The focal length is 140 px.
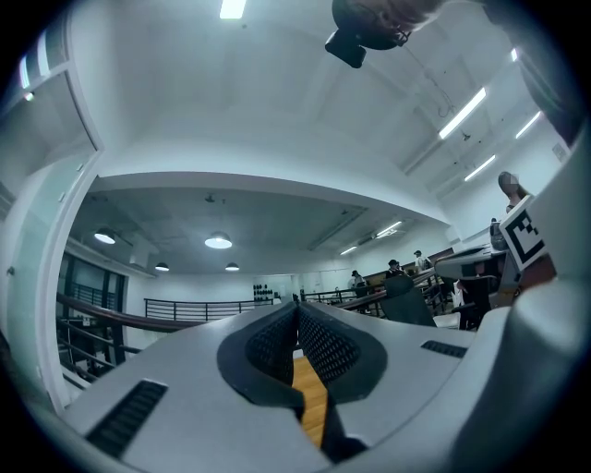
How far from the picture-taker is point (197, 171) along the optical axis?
1.065m

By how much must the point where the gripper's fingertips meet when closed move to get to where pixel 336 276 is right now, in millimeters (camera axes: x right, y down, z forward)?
(2499, 2649, 8240)

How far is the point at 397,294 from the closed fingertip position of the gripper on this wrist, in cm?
140.1

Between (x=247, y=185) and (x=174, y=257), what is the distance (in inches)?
297.17

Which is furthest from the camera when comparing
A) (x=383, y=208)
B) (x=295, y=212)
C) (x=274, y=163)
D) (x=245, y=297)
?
(x=245, y=297)

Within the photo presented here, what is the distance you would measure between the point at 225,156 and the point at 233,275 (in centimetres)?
695.8

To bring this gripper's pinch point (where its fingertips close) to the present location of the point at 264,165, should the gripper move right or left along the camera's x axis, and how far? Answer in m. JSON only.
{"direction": "left", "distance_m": 0.350}

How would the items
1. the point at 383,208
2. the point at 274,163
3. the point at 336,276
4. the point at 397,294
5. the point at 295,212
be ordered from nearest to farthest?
1. the point at 397,294
2. the point at 274,163
3. the point at 383,208
4. the point at 295,212
5. the point at 336,276

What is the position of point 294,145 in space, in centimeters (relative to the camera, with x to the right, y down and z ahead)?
(-3.7, -126.0, 178.8)

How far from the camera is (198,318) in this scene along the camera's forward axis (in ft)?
17.857

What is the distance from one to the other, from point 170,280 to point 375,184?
9068 millimetres

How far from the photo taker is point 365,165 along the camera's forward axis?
230.8cm

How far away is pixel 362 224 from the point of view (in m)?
6.117

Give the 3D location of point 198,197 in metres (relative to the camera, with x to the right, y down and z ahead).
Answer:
(-2.638, -0.980, 3.209)

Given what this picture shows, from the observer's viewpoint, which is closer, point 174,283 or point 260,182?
point 260,182

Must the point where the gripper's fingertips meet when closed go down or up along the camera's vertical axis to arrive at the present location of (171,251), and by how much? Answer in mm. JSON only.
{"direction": "down", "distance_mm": 842}

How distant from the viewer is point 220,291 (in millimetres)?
6348

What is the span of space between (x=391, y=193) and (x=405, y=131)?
2.081 m

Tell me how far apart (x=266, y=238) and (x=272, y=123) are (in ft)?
15.610

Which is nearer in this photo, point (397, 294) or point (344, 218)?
point (397, 294)

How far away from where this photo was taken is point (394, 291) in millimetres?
1057

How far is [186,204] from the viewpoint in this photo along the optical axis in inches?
130.27

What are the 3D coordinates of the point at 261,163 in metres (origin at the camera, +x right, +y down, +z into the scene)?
(-0.374, -0.750, 1.377)

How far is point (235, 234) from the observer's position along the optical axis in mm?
5307

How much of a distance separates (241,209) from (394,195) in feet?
12.963

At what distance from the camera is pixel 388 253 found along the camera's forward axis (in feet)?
21.636

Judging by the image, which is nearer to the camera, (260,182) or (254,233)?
(260,182)
